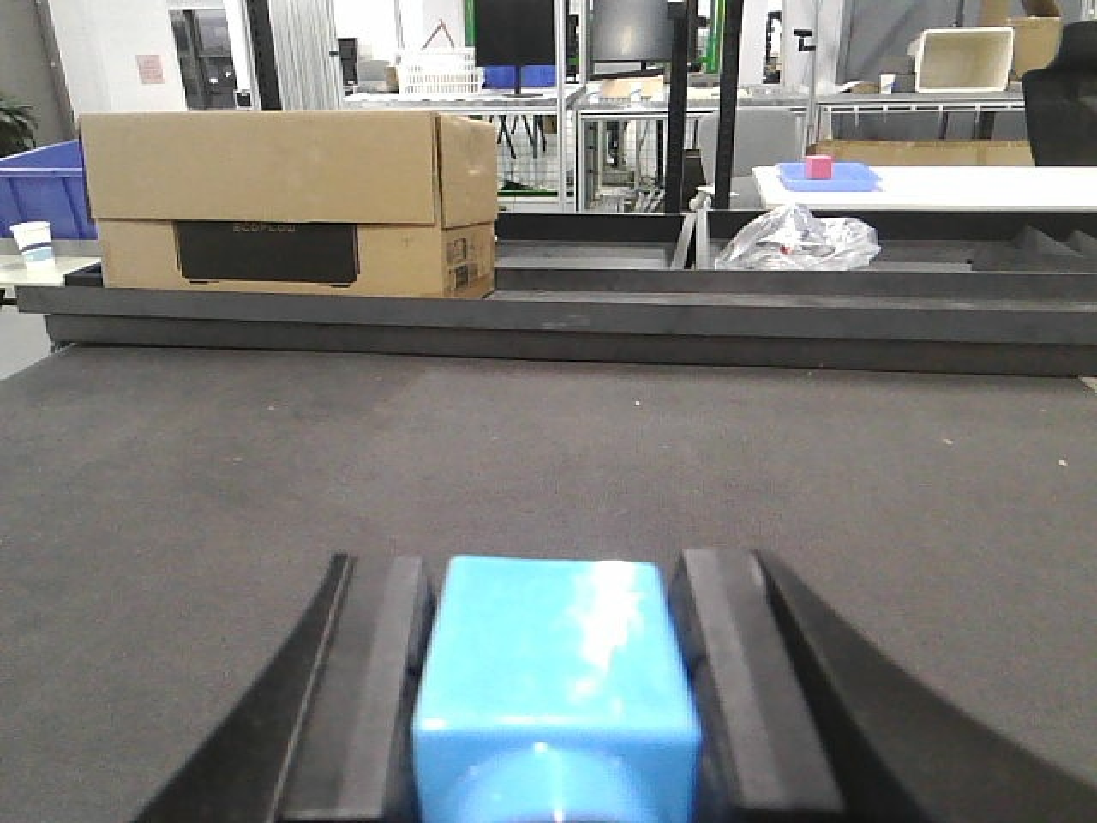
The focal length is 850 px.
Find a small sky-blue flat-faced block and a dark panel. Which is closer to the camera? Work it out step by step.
Small sky-blue flat-faced block: at (559, 659), depth ≈ 9.0 cm
Dark panel: at (268, 254), depth ≈ 105.9 cm
Compare the depths: 9.0 < 105.9
Closer to the camera: small sky-blue flat-faced block
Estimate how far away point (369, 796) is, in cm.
7.3
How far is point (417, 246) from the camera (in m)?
1.02
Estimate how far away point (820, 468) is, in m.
0.77
